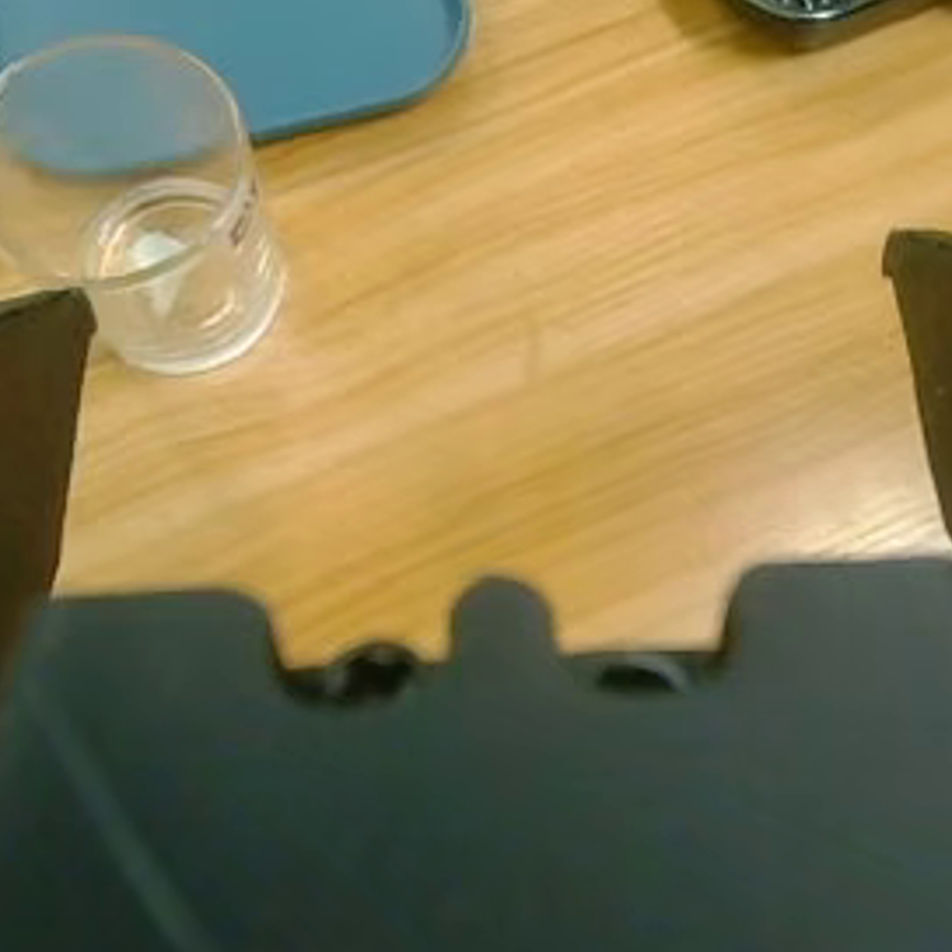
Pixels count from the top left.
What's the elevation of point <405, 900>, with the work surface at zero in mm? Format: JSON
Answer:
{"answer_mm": 270}
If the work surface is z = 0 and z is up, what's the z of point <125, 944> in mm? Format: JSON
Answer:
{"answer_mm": 270}
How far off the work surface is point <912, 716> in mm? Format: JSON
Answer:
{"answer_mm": 267}
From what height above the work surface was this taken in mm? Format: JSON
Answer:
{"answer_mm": 319}
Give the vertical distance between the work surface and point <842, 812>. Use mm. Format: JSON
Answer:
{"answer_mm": 269}
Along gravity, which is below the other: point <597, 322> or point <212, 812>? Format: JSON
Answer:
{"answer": "point <597, 322>"}
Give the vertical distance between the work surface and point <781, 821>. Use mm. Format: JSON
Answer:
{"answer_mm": 269}
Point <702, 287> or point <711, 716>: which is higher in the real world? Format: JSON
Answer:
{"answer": "point <711, 716>"}
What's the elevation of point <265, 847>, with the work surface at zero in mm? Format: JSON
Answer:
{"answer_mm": 268}
